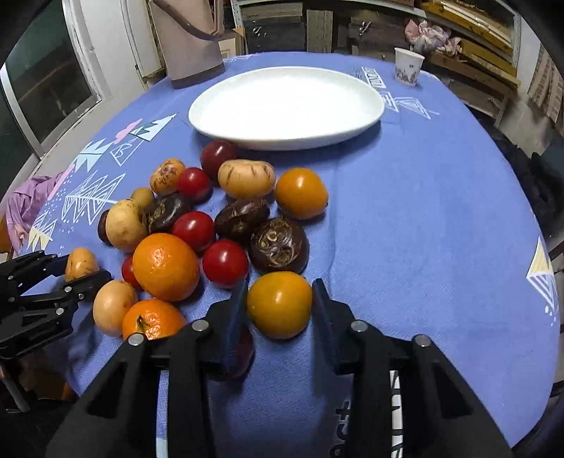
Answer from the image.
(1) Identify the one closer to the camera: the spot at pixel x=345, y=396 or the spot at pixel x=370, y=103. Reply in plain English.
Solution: The spot at pixel x=345, y=396.
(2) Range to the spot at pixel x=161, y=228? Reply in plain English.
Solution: It's 15.6 centimetres away.
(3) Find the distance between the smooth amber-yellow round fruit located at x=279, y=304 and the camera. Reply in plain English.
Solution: Somewhere near 10.4 centimetres.
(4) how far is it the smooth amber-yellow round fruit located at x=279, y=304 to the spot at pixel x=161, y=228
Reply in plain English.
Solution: roughly 11.4 centimetres
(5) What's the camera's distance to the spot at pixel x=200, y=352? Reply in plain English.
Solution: Roughly 6.6 centimetres from the viewpoint.
